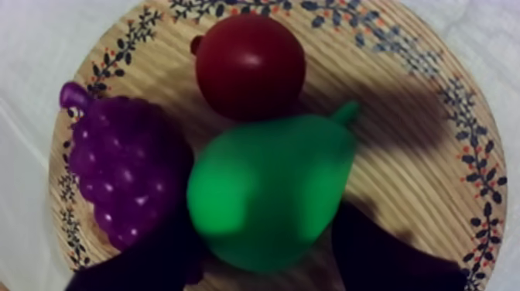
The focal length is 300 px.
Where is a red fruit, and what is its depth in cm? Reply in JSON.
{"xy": [247, 66], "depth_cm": 11.9}
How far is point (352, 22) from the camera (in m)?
0.144
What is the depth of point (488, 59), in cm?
14.2
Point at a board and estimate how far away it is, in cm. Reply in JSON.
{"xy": [433, 193], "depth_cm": 15.0}
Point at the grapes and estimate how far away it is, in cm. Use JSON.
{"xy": [128, 174], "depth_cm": 13.1}
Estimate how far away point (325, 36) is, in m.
0.150
